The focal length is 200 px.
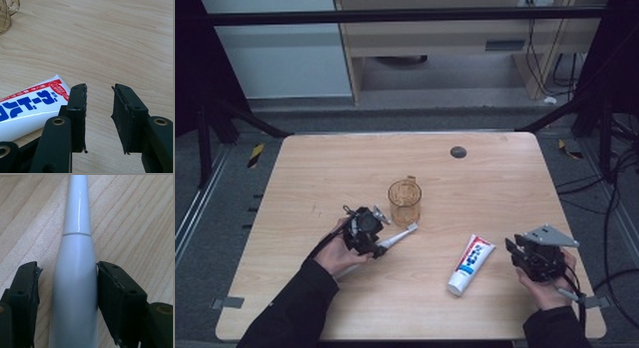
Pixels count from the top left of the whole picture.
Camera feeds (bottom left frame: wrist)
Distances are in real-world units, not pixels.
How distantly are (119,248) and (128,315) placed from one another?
2.24 inches

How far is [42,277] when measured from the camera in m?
0.114

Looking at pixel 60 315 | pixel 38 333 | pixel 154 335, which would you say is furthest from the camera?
pixel 38 333

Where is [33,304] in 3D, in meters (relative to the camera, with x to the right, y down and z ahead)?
(-0.021, 0.017, 0.076)

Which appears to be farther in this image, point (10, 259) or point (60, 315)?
point (10, 259)

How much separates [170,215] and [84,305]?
83 millimetres

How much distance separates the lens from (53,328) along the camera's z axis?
0.087 metres

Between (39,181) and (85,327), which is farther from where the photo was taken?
(39,181)

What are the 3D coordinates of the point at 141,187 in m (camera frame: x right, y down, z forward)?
(0.033, -0.046, 0.132)

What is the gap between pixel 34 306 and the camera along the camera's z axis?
0.078 metres

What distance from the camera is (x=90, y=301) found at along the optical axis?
0.292 feet

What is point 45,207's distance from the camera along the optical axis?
0.392ft

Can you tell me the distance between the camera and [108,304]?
0.086 metres

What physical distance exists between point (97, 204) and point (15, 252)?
0.058 meters

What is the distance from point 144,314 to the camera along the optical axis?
0.247 ft

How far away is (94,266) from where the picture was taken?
9.4cm

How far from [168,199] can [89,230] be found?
65 mm
